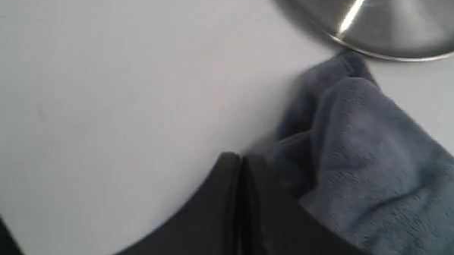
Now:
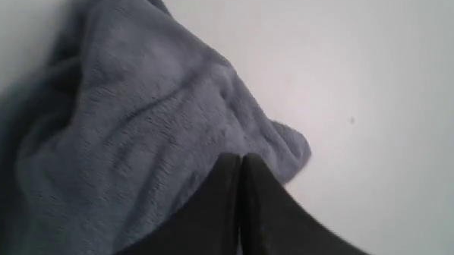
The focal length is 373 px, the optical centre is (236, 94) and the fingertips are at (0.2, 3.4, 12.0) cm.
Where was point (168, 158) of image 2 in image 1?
out of view
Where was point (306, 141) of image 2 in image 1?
out of view
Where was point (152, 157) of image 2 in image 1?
out of view
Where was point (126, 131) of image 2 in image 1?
[372, 222]
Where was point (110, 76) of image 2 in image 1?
[353, 161]
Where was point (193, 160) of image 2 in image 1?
out of view
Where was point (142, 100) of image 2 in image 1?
[385, 192]
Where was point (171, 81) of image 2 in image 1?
[411, 178]
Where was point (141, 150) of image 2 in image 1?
[387, 246]
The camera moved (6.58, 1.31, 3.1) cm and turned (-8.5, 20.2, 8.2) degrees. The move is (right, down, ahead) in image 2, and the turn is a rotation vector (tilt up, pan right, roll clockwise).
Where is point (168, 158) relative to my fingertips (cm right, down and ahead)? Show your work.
Match in image 1: out of view, so can't triangulate
Depth ≈ 21.1 cm
Right of the camera = (x − centre x) × depth ÷ focal length = (168 − 236) × 21.1 ÷ 373 = -3.8 cm
Down from the camera = (y − centre y) × depth ÷ focal length = (158 − 94) × 21.1 ÷ 373 = 3.6 cm
Offset = (right, down, depth) − fingertips = (-3.8, 3.6, 21.1) − (0.2, 3.4, 12.0) = (-4.0, 0.2, 9.1) cm
Between the fingers? no
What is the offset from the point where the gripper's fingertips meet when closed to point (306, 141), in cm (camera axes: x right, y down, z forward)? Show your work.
Match in image 1: out of view, so can't triangulate
Depth ≈ 33.4 cm
Right of the camera = (x − centre x) × depth ÷ focal length = (306 − 236) × 33.4 ÷ 373 = 6.3 cm
Down from the camera = (y − centre y) × depth ÷ focal length = (141 − 94) × 33.4 ÷ 373 = 4.2 cm
Offset = (right, down, depth) − fingertips = (6.3, 4.2, 33.4) − (0.2, 3.4, 12.0) = (6.1, 0.8, 21.4) cm
Between the fingers? no
